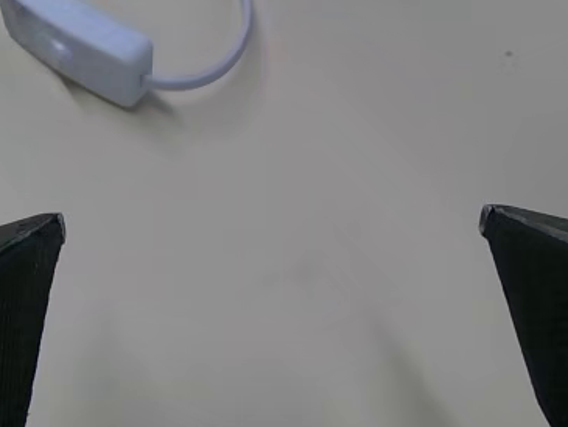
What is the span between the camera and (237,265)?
182 millimetres

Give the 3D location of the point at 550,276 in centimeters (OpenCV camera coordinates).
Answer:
(3.6, 0.8, 8.8)

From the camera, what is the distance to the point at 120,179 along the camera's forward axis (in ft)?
0.619

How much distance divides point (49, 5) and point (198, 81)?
5.5 cm

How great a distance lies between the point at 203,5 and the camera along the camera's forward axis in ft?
0.752

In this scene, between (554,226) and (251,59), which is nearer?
(554,226)

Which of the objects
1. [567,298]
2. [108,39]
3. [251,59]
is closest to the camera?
[567,298]

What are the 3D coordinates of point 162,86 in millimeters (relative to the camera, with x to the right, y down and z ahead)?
(-42, -43, 205)

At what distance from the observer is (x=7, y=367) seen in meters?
0.075

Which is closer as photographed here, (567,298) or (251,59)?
(567,298)

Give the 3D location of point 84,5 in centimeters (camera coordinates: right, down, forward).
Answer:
(-6.3, -6.6, 18.5)

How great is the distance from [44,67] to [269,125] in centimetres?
8.0

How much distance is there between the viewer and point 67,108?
19.6 cm

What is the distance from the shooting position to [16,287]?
79mm

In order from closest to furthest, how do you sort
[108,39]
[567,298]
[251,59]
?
[567,298] < [108,39] < [251,59]

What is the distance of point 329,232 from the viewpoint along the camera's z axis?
0.195m

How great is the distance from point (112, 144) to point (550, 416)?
148mm

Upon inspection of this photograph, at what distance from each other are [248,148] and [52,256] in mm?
115

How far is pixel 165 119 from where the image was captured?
0.203 meters

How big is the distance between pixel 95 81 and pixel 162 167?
1.39 inches

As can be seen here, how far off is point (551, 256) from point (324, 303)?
99mm

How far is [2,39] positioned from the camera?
202mm
